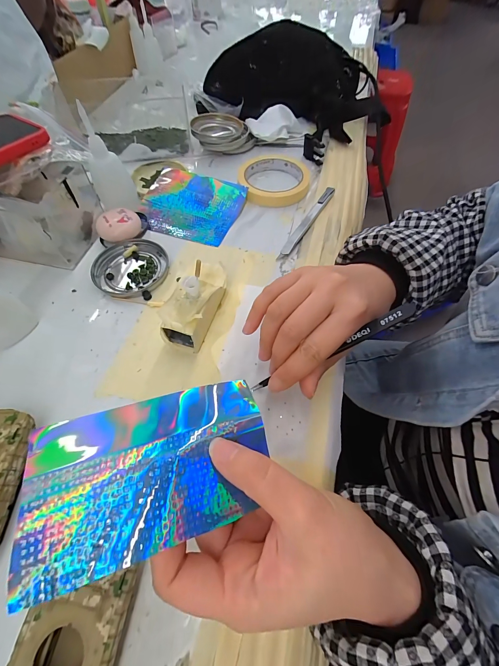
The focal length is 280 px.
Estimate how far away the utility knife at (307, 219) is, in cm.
33.6
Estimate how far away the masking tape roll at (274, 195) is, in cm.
37.6
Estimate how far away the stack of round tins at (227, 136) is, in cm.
42.6
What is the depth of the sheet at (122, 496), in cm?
14.6
